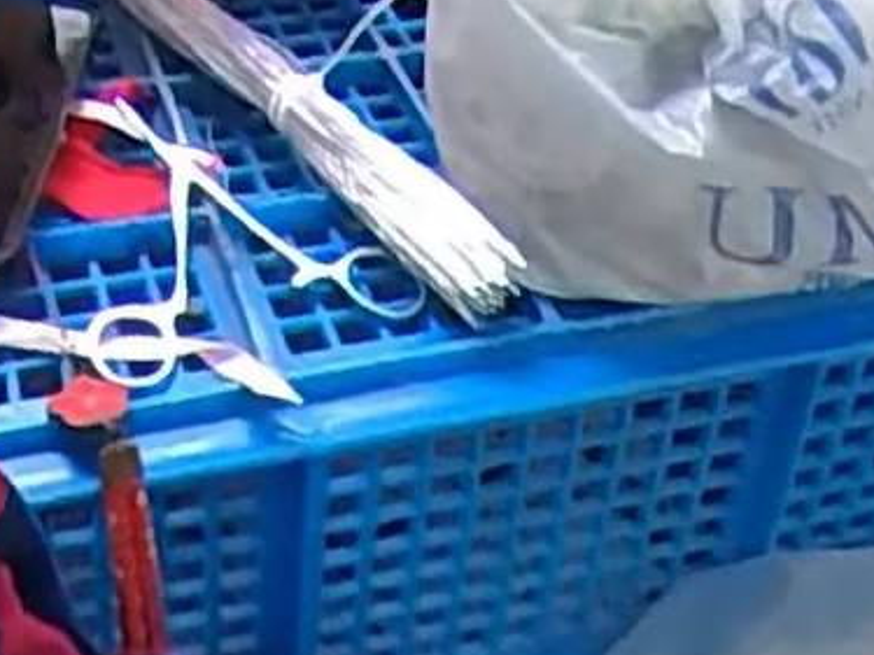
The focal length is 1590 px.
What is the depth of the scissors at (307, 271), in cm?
54.6
